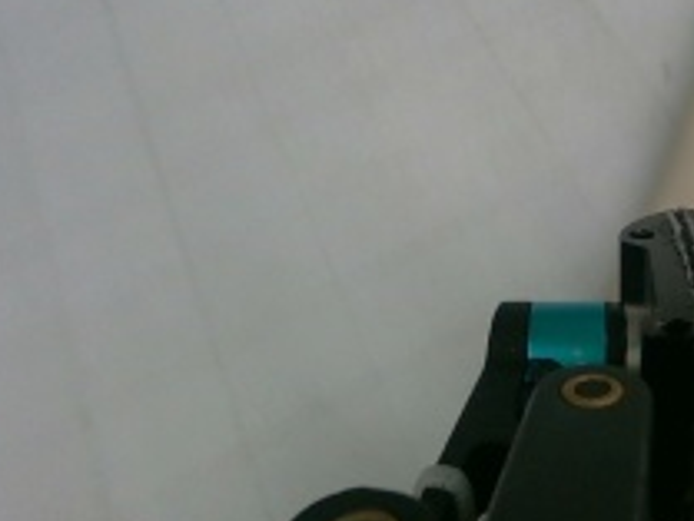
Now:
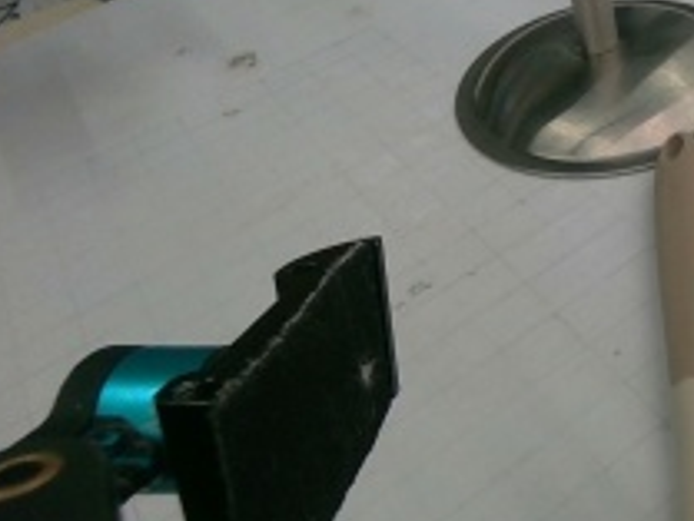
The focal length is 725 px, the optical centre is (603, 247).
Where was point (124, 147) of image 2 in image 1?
out of view
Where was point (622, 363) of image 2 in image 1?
[674, 89]
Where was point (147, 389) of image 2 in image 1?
on the gripper
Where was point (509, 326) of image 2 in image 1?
[506, 2]
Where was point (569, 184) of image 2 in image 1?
out of view
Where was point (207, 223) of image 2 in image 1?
out of view
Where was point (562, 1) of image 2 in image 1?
out of view
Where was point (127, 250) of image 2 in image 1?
out of view
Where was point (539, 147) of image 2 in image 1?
out of view
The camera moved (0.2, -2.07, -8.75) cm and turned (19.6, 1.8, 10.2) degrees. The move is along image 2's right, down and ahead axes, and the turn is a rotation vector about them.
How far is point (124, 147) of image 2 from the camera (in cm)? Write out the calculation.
In image 1: out of view, so can't triangulate
Estimated depth ≈ 37.2 cm
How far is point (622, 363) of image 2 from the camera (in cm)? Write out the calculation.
In image 1: (674, 89)
Lens distortion: small
Without the rotation = (674, 89) rotated by (-19.6, -1.8, -10.2) degrees = (643, 331)
Disparity in y = 331 - 363 = -32 px
Pixels from centre = 331 - 247 = 84 px
Depth = (focal length × move down - pixels from centre × move ahead) / disparity = (725 × (-2.07) - 84 × (-8.75)) / (-32) = (-1500.75 - (-735)) / (-32) = -765.75 / (-32) = 23.9 cm
